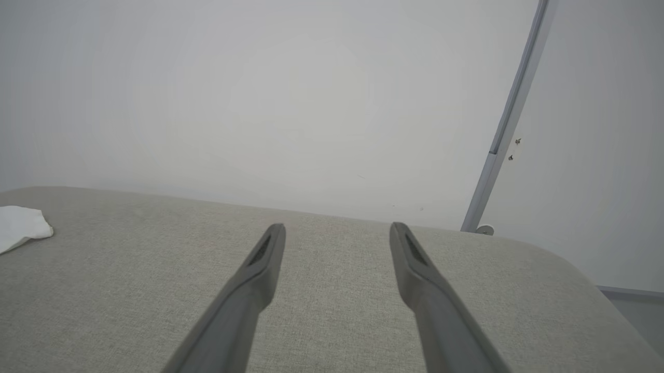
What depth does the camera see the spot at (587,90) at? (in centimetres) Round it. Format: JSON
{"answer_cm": 49}
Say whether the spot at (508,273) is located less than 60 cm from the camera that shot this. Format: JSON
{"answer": true}
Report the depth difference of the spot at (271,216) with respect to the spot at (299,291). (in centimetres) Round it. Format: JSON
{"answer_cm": 14}
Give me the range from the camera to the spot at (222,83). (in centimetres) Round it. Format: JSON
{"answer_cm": 51}
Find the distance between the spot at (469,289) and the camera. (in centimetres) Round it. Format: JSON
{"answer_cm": 30}
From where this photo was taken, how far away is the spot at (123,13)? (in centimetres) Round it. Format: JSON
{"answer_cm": 46}
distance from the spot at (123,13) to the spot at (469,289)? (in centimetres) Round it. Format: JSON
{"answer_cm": 73}
